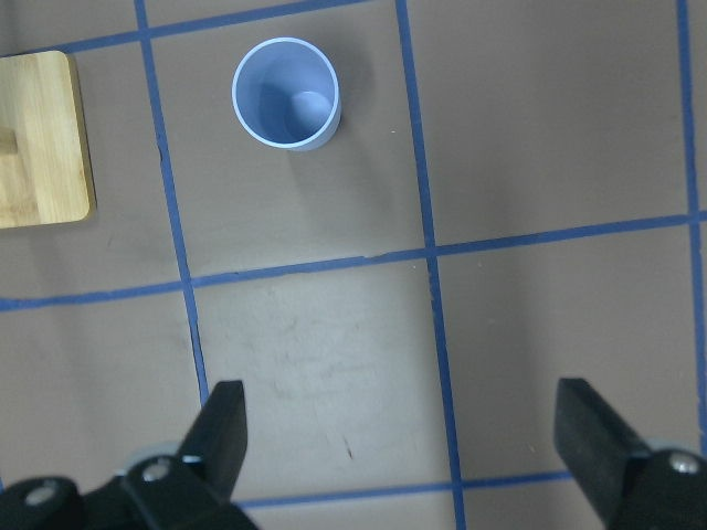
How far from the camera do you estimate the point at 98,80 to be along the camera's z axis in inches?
18.87

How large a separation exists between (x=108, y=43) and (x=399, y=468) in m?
0.49

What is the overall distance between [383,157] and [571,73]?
18.6 cm

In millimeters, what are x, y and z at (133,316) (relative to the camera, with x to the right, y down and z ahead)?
(-218, 48, 501)

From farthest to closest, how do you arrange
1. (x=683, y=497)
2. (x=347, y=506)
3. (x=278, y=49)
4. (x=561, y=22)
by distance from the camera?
(x=347, y=506)
(x=561, y=22)
(x=278, y=49)
(x=683, y=497)

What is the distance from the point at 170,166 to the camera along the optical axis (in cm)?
48.8

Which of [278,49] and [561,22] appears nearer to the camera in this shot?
[278,49]

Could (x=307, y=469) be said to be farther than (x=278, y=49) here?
Yes

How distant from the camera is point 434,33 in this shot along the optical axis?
46.7 centimetres

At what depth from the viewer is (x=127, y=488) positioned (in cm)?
9.5

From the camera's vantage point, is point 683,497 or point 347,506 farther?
point 347,506

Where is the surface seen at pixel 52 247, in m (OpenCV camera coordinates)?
(-0.295, -0.019, 0.496)

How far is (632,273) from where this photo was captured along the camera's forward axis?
48.1cm

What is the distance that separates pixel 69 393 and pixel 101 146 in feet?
0.81

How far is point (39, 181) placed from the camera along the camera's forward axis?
1.555 ft

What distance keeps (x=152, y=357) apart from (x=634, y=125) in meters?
0.51

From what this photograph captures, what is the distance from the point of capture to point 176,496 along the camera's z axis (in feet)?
0.30

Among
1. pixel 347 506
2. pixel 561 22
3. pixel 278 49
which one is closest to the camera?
pixel 278 49

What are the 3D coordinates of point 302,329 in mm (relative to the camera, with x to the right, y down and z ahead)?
(-53, 61, 495)

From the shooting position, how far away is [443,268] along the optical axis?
1.592ft

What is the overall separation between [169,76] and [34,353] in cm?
30.2

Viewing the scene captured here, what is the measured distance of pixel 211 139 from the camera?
484 mm

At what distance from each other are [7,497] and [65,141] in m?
0.46
